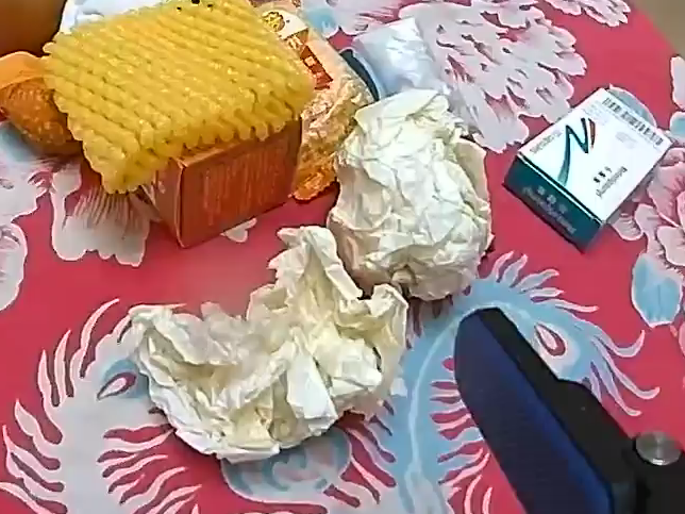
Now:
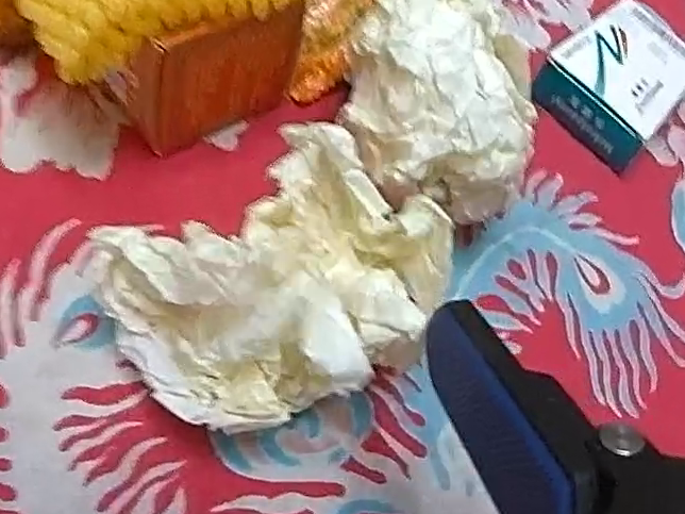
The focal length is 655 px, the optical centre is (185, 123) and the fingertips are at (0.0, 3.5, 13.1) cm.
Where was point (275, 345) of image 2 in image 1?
[269, 396]
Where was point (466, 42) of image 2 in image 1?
[427, 156]
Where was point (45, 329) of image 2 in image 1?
[91, 383]
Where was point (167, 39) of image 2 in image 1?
[188, 159]
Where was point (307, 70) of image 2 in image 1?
[307, 175]
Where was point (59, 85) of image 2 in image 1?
[101, 192]
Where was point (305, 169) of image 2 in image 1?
[297, 262]
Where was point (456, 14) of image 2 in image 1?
[421, 132]
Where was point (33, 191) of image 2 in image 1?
[81, 275]
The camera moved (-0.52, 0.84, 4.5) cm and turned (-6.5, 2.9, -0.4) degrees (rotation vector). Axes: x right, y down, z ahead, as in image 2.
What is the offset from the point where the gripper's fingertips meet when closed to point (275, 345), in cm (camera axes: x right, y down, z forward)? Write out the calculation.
In image 1: (269, 396)
Lens distortion: significant, but it mostly cancels in the depth
With the camera's turn undone = (269, 396) rotated by (6.5, -2.9, 0.4) degrees = (231, 312)
Disparity in x = 231 - 275 = -44 px
Pixels from centre = 231 - 185 = 46 px
Depth = (focal length * move right - pixels from centre * move ahead) / disparity = (655 * (-0.52) - 46 * 4.5) / (-44) = (-340.6 - 207) / (-44) = -547.6 / (-44) = 12.4 cm
Right of the camera ≈ 1.8 cm
Down from the camera ≈ 4.4 cm
From the fingertips = (right, down, depth) - fingertips = (1.8, 4.4, 12.4) - (0.0, 3.5, 13.1) = (1.8, 0.9, -0.7) cm
Between the fingers? yes
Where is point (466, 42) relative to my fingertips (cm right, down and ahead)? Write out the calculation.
In image 1: (427, 156)
Lens distortion: too large to triangulate
Depth ≈ 15.1 cm
Right of the camera ≈ 7.0 cm
Down from the camera ≈ -2.0 cm
From the fingertips = (right, down, depth) - fingertips = (7.0, -2.0, 15.1) - (0.0, 3.5, 13.1) = (7.0, -5.5, 2.0) cm
Between the fingers? no
